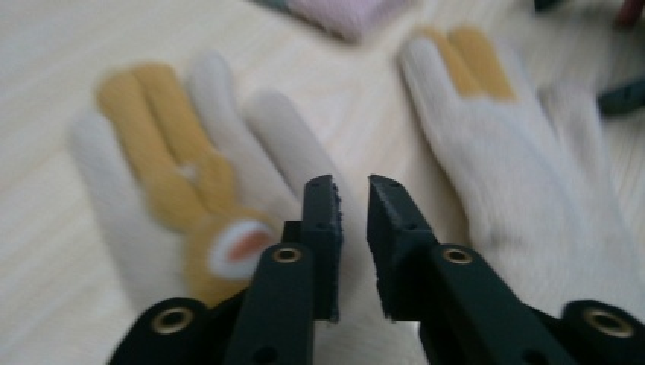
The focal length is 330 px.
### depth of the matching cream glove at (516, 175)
Approximately 0.147 m.

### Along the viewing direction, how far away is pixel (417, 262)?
Close to 0.077 m.

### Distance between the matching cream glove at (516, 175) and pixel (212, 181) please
Somewhere around 0.132 m.

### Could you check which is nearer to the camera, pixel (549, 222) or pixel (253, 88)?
The closer one is pixel (549, 222).

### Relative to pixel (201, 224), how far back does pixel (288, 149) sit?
Looks like 0.048 m.

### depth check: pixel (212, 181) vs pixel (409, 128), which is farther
Pixel (409, 128) sits farther back.

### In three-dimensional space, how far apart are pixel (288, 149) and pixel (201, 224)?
They're about 0.061 m apart.

